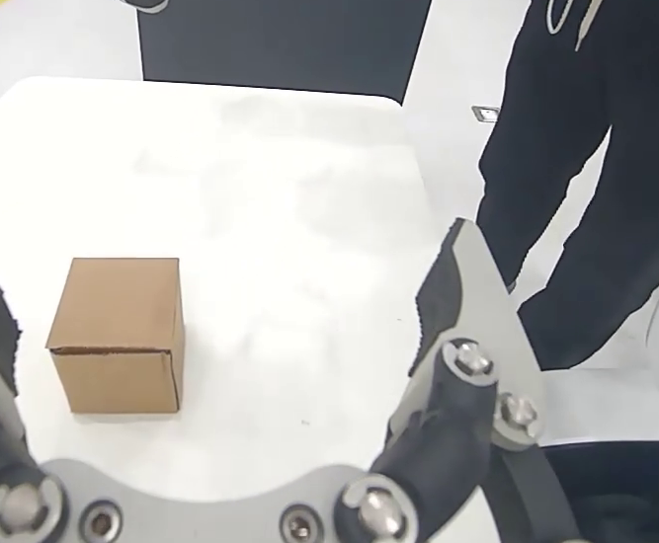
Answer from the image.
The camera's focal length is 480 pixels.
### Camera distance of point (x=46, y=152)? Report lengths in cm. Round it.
52

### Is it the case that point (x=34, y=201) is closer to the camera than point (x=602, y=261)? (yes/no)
Yes.

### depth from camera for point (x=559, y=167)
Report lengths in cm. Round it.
95

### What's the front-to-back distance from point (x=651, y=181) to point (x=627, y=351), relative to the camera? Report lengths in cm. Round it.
59

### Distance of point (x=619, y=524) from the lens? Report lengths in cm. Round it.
80

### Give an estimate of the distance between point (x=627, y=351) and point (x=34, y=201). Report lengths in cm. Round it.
140

